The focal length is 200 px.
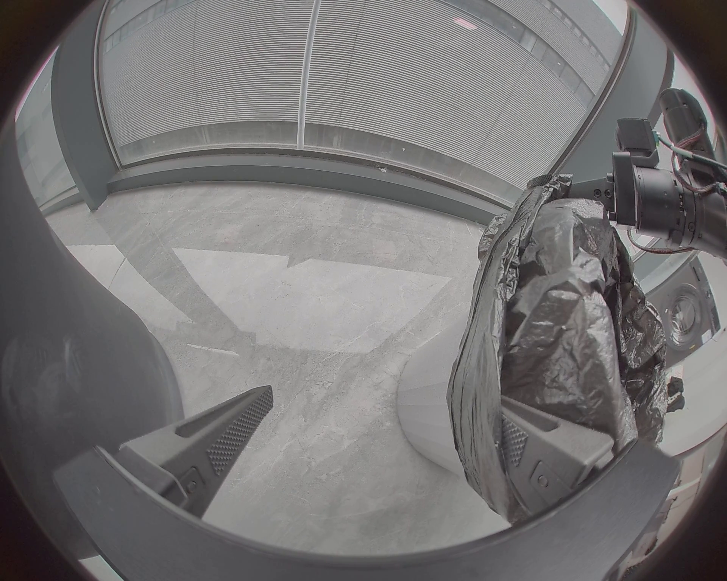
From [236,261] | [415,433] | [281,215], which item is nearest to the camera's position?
[415,433]

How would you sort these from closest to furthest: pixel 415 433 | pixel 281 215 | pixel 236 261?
1. pixel 415 433
2. pixel 236 261
3. pixel 281 215

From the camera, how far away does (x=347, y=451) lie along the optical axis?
18.6 centimetres

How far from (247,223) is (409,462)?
1.517 feet

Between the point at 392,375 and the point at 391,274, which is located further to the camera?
the point at 391,274

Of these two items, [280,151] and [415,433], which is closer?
[415,433]

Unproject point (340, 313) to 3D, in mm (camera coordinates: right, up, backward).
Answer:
(-33, -32, -278)

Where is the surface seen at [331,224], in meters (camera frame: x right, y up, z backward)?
(-0.064, 0.130, -0.366)

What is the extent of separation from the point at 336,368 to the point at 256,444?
132 mm

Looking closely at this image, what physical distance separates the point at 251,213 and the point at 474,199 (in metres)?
0.584

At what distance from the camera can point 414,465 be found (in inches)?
7.42

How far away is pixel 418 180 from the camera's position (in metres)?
0.465

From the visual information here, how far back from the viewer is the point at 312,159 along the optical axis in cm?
41.3

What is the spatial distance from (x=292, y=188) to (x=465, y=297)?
17.37 inches

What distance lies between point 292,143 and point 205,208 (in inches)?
10.19

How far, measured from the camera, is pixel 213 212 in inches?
13.36

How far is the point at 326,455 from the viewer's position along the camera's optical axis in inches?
7.01

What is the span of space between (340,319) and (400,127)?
0.501 meters

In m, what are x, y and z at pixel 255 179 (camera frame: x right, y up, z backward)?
(-0.255, 0.264, -0.386)

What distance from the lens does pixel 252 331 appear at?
0.760 feet

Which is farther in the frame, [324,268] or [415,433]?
[324,268]

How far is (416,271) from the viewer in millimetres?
358

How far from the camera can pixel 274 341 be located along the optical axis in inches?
9.21
